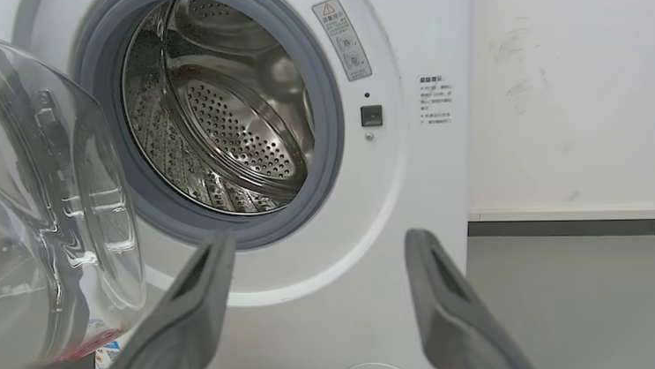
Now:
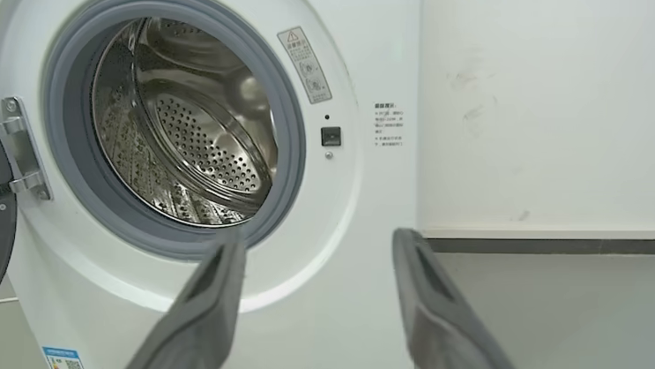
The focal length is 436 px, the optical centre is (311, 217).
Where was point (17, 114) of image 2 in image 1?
[49, 105]
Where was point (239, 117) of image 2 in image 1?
[271, 101]
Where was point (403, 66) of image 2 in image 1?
[452, 35]
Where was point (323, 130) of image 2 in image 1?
[363, 109]
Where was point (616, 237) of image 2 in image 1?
out of view
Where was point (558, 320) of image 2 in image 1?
[614, 307]
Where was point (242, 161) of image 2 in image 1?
[275, 147]
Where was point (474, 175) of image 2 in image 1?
[520, 153]
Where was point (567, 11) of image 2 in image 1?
out of view
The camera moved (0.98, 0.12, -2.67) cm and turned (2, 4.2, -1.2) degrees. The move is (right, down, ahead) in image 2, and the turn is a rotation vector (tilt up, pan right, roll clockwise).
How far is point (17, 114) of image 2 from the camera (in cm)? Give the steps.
Match in image 1: (49, 105)
Lens distortion: small
With the camera's turn undone = (49, 105) rotated by (-2, -4.2, 1.2) degrees = (8, 110)
Parallax in x = 8 − 17 = -9 px, too small to triangulate
Depth ≈ 55.7 cm
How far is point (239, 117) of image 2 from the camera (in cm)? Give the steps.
Match in image 1: (271, 101)
Lens distortion: small
With the camera's turn undone = (271, 101) rotated by (-2, -4.2, 1.2) degrees = (241, 115)
Parallax in x = 241 − 239 = 2 px, too small to triangulate
Depth ≈ 89.9 cm
